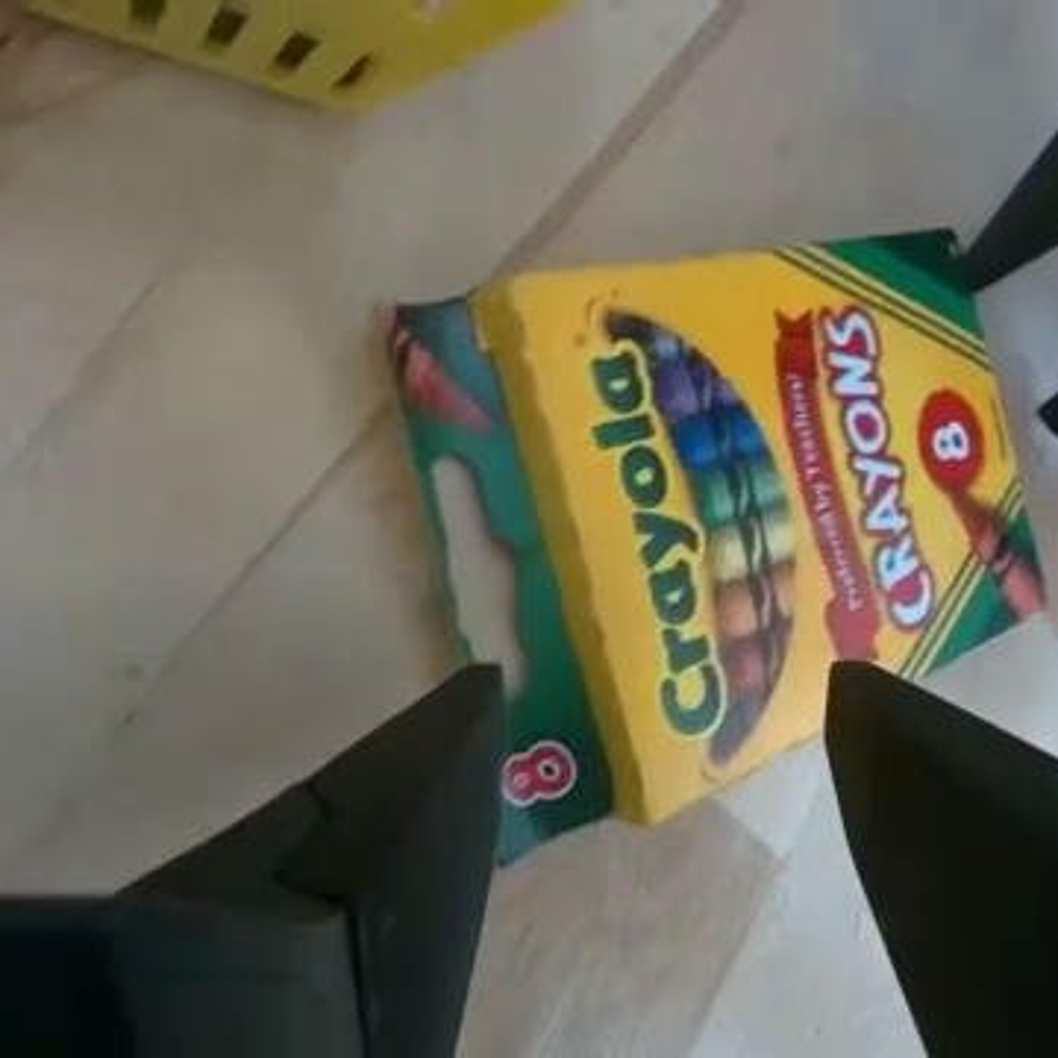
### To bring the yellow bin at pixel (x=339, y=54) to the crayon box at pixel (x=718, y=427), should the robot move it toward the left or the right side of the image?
right

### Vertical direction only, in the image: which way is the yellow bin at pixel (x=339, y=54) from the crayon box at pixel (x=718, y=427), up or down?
up

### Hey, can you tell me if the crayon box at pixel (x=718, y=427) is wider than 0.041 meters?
yes

